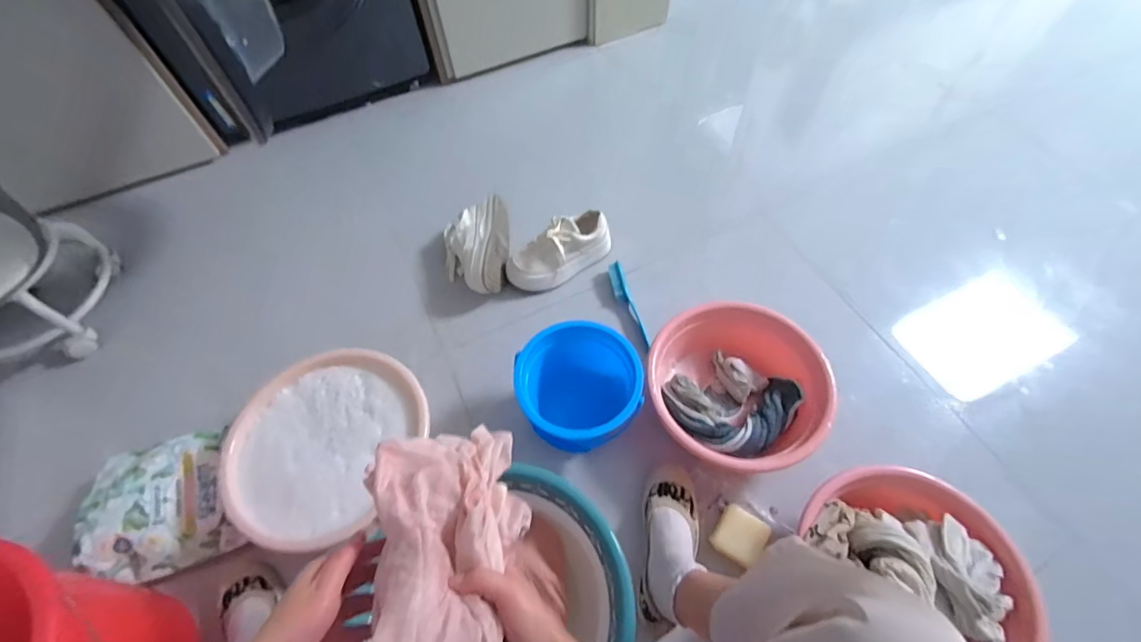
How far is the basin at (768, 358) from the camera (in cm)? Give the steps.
Opposite edges: (646, 386), (836, 386)
Real size across the view ~ 34.4 cm
Size in pixels = 836 - 646 = 190 px
Focal length ~ 480 px
Depth = focal length * real size / size in pixels = 480 * 34.4 / 190 = 86.9 cm
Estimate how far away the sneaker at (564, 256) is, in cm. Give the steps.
Opposite edges: (509, 282), (607, 220)
Real size across the view ~ 25.0 cm
Size in pixels = sqrt((607 - 509)**2 + (282 - 220)**2) = 116 px
Depth = focal length * real size / size in pixels = 480 * 25.0 / 116 = 103.4 cm
